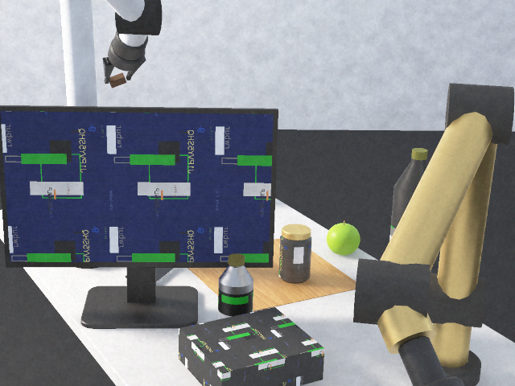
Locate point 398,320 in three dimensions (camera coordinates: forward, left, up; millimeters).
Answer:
(1174, -176, -159)

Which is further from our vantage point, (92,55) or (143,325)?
(92,55)

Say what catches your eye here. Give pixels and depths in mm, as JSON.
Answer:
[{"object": "jar", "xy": [295, 253], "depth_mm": 1933}, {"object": "box", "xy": [251, 351], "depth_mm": 1564}]

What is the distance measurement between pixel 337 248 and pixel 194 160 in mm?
491

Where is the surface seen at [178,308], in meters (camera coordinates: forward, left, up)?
(1.822, 0.153, -0.223)

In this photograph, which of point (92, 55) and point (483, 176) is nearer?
point (483, 176)

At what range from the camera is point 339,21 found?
5459 millimetres

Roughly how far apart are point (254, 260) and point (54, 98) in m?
3.932

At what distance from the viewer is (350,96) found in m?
5.613

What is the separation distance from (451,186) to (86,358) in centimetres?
199.7

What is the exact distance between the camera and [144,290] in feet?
6.011

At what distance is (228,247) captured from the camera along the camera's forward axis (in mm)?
1800

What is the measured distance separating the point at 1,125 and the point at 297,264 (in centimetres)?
65.4

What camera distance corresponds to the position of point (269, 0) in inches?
212.28

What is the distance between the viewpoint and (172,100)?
18.213ft

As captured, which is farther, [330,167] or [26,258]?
[330,167]

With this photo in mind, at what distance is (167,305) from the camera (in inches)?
72.19

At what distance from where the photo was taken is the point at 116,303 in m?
1.834
